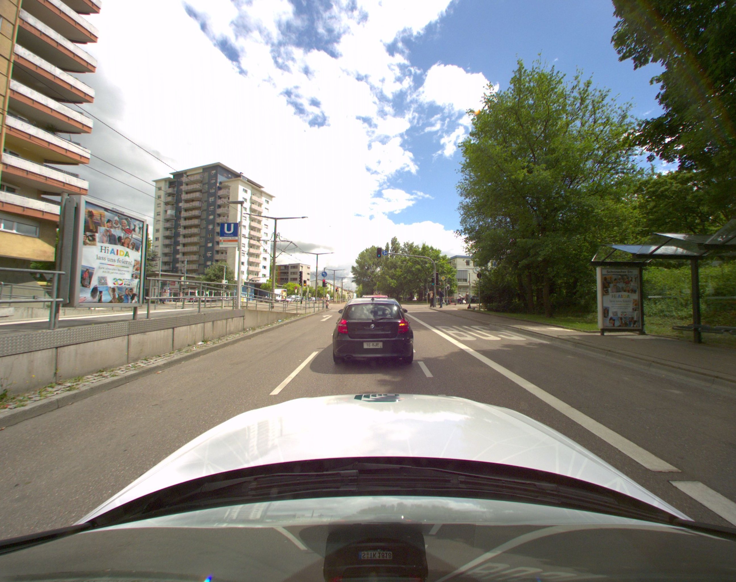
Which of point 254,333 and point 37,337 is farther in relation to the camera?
point 254,333

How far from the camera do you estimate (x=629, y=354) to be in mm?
5990

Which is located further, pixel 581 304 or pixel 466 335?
pixel 581 304

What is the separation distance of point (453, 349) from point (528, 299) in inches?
601

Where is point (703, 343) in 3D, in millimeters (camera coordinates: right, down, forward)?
(8752, 1415, 7294)

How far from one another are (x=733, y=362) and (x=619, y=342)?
84.9 inches

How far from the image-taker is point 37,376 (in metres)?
3.99

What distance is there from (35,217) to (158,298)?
2662 centimetres

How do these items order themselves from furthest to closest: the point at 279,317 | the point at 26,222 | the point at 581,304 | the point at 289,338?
1. the point at 26,222
2. the point at 581,304
3. the point at 279,317
4. the point at 289,338

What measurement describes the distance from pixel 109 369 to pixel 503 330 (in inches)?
467

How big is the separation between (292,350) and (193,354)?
7.48 ft

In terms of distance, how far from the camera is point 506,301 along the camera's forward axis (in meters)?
19.5

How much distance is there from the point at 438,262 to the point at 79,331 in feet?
184

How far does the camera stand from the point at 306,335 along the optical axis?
9.84 m

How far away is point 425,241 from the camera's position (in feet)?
234

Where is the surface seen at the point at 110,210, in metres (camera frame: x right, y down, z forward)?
(-4.91, -1.45, 5.14)

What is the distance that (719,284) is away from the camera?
11204 mm

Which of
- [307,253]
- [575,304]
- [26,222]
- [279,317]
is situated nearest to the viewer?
[279,317]

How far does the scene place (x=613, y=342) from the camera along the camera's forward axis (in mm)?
7354

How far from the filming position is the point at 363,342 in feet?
17.5

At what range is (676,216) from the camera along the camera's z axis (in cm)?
2242

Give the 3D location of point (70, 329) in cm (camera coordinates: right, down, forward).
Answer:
(-483, 63, 440)

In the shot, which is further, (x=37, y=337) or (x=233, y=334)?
(x=233, y=334)
